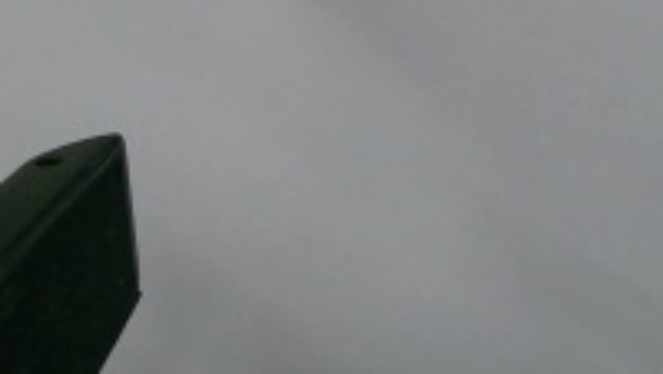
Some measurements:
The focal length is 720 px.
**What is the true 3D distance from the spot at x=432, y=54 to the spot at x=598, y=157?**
5.1 centimetres

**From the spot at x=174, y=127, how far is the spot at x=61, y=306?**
9.1 centimetres

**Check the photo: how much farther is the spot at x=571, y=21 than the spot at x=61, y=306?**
13.3 centimetres

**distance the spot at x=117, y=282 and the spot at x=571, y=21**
16.8 centimetres

